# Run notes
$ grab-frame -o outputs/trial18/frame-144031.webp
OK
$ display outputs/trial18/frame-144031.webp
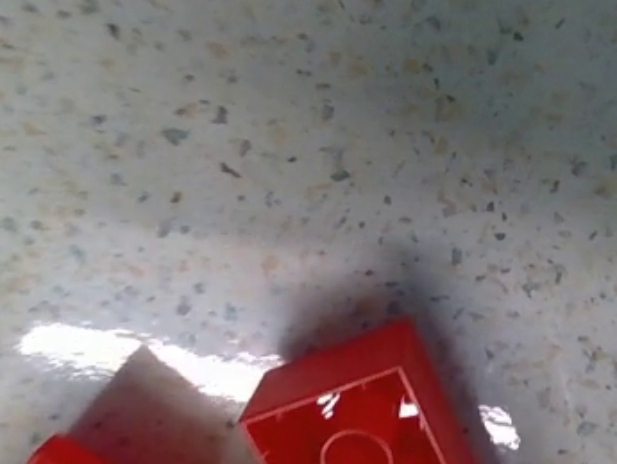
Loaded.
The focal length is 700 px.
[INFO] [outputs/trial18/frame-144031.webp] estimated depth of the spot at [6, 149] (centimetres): 14
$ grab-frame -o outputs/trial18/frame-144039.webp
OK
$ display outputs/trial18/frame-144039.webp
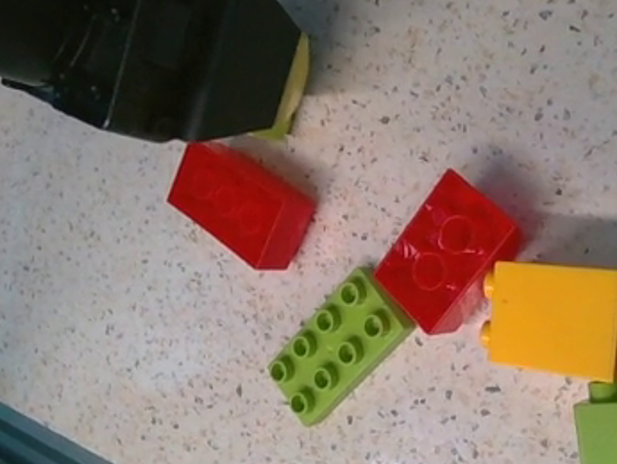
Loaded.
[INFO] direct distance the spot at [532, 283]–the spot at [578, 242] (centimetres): 3
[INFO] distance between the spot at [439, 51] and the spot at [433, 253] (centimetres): 8
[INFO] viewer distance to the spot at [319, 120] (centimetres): 30
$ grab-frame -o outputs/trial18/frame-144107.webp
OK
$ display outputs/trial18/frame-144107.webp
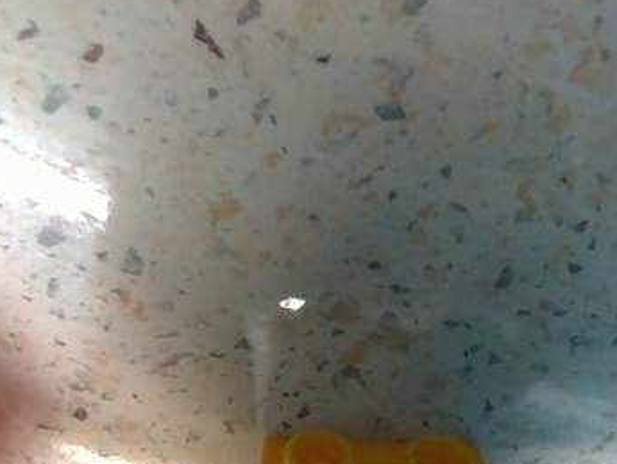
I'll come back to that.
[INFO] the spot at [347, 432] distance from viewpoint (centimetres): 10
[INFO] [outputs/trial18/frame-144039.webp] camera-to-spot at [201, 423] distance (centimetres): 33
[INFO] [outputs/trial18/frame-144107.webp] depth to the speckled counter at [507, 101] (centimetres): 8
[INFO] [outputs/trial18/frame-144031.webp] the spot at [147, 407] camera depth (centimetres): 15
